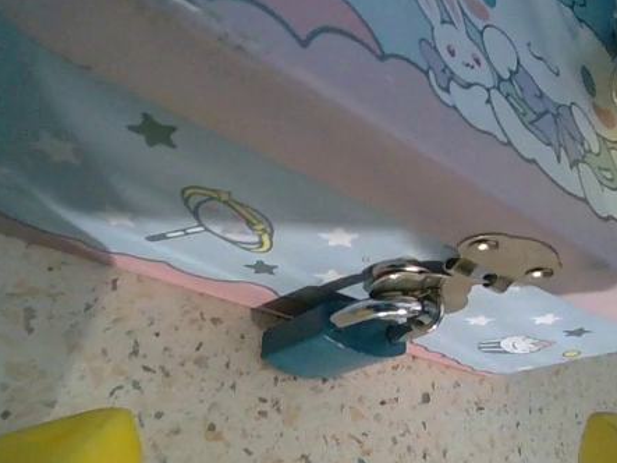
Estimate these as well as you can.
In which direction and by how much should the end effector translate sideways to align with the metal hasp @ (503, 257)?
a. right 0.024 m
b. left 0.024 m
a
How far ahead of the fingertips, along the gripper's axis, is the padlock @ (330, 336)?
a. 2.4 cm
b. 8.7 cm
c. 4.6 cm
a
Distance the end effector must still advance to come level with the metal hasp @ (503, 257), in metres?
0.013 m.
